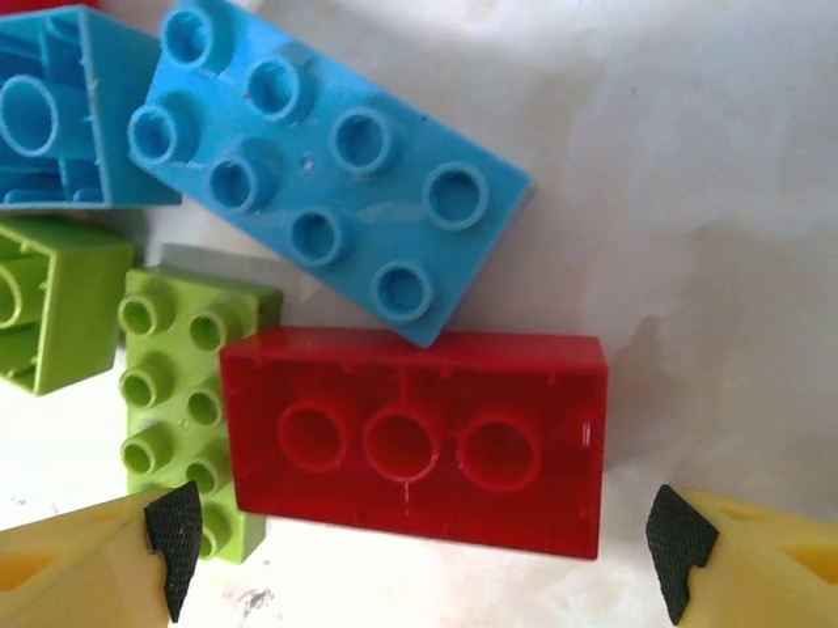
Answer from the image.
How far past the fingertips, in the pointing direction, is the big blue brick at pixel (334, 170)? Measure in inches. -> roughly 0.6 inches
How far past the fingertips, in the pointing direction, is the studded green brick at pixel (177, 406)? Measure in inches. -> roughly 0.9 inches
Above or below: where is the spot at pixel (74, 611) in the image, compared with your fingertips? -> below
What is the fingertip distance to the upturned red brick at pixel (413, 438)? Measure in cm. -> roughly 1.4 centimetres
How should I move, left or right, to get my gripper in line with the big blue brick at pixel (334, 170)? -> left
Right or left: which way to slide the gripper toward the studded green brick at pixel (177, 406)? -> left
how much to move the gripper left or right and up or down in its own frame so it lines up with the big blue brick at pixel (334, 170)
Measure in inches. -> left 0.6 inches, up 2.3 inches
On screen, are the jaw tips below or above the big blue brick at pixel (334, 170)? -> below
